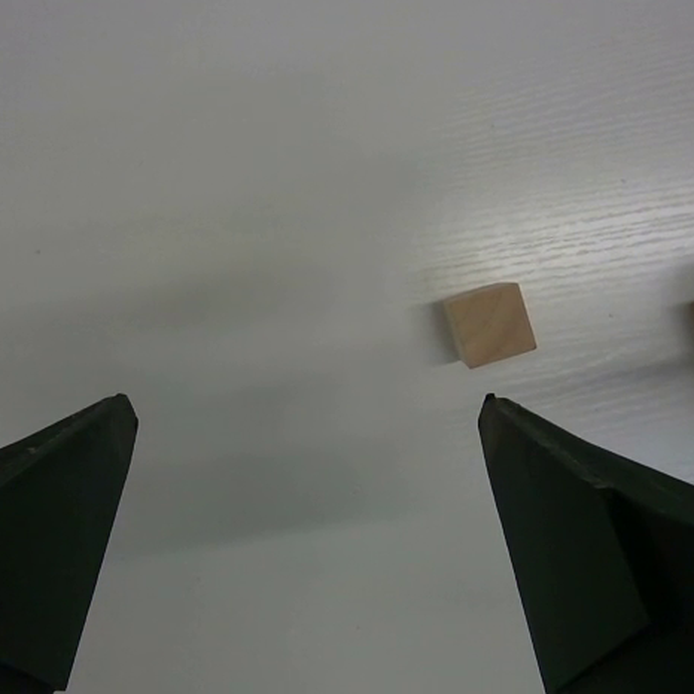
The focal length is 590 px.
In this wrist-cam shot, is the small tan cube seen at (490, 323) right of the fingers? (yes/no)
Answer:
yes
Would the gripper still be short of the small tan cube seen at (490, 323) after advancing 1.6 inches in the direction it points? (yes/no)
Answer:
yes
